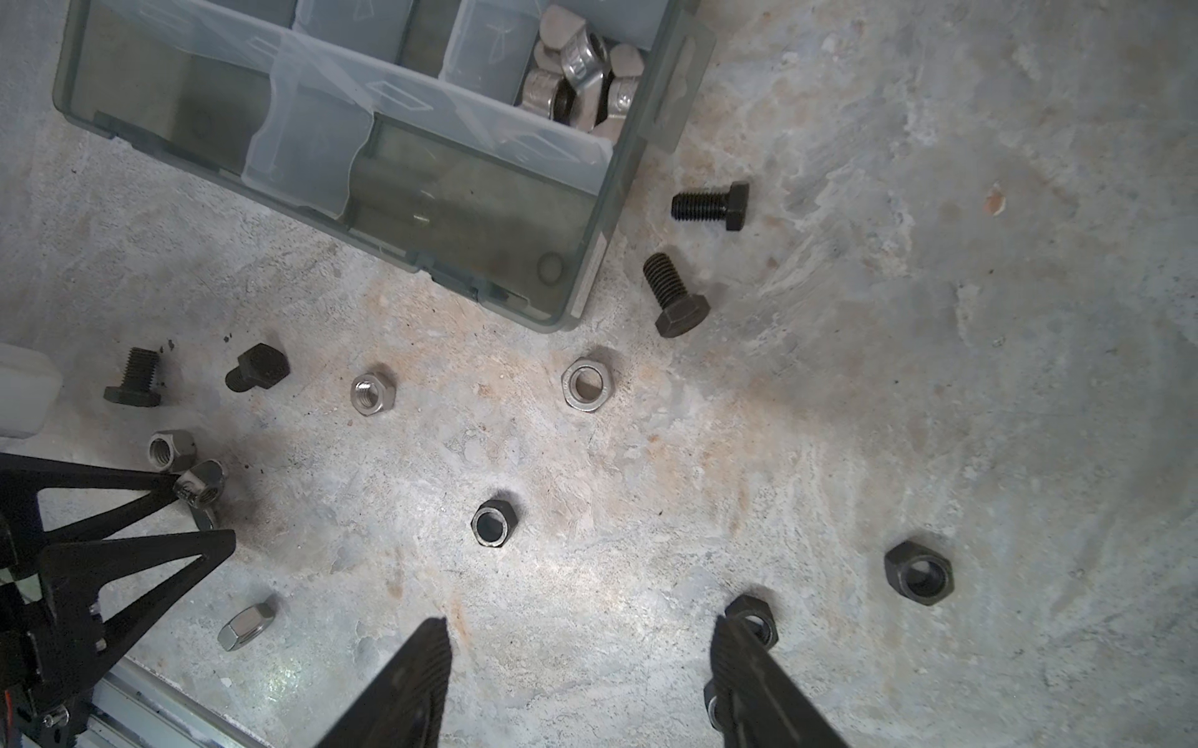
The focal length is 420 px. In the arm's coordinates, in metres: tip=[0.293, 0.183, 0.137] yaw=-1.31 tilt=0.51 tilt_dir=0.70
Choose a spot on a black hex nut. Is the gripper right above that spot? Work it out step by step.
Black hex nut: pixel (917, 567)
Spot straight below the gripper: (629, 506)
Gap right in the picture ≈ 0.124 m
Gap up in the picture ≈ -0.016 m
Picture right, in the arm's axes = (cos(yaw), sin(yaw)) = (cos(-1.31), sin(-1.31)) = (0.258, -0.966)
Picture up, in the arm's axes = (-sin(yaw), cos(yaw)) = (0.966, 0.258)
Move = gap right * picture right + gap up * picture up = 0.124 * (0.258, -0.966) + (-0.016) * (0.966, 0.258) = (0.017, -0.124) m
New position = tip + move = (0.293, 0.183) + (0.017, -0.124) = (0.310, 0.059) m
Length of the move = sqrt(0.017^2 + (-0.124)^2) = 0.125 m
Lined up (within 0.02 m)? 0.125 >= 0.02, so no
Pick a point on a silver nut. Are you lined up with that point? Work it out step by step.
Silver nut: pixel (172, 445)
Spot straight below the gripper: (629, 506)
Gap right in the picture ≈ -0.285 m
Gap up in the picture ≈ 0.026 m
Picture right, in the arm's axes = (cos(yaw), sin(yaw)) = (cos(-1.31), sin(-1.31)) = (0.258, -0.966)
Picture up, in the arm's axes = (-sin(yaw), cos(yaw)) = (0.966, 0.258)
Move = gap right * picture right + gap up * picture up = -0.285 * (0.258, -0.966) + 0.026 * (0.966, 0.258) = (-0.048, 0.282) m
New position = tip + move = (0.293, 0.183) + (-0.048, 0.282) = (0.245, 0.465) m
Length of the move = sqrt((-0.048)^2 + 0.282^2) = 0.286 m
Lined up (within 0.02 m)? 0.286 >= 0.02, so no
